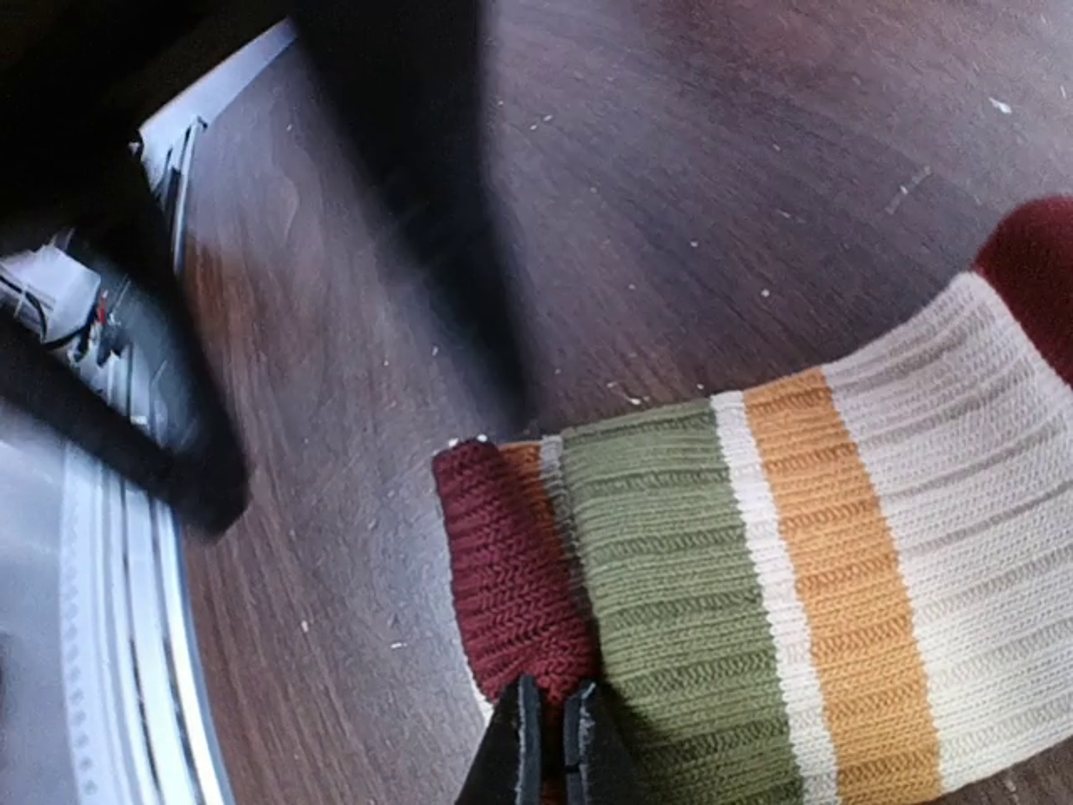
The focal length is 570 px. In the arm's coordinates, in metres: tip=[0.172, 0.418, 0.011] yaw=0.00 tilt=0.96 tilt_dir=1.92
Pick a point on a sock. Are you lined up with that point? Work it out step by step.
Sock: pixel (813, 562)
Going straight down, the gripper lands at: (570, 701)
Offset right in the image ≈ 0.047 m
Offset up in the image ≈ 0.021 m
Image right, in the arm's axes = (cos(yaw), sin(yaw)) = (cos(0.00), sin(0.00)) = (1.000, 0.000)
Image up, in the arm's axes = (-sin(yaw), cos(yaw)) = (0.000, 1.000)
Move = offset right × image right + offset up × image up = 0.047 × (1.000, 0.000) + 0.021 × (0.000, 1.000) = (0.047, 0.021) m
Target = tip + move = (0.172, 0.418) + (0.047, 0.021) = (0.219, 0.439) m
Distance to move = √(0.047² + 0.021²) = 0.051 m
Lined up (within 0.02 m)? 0.051 ≥ 0.02, so no
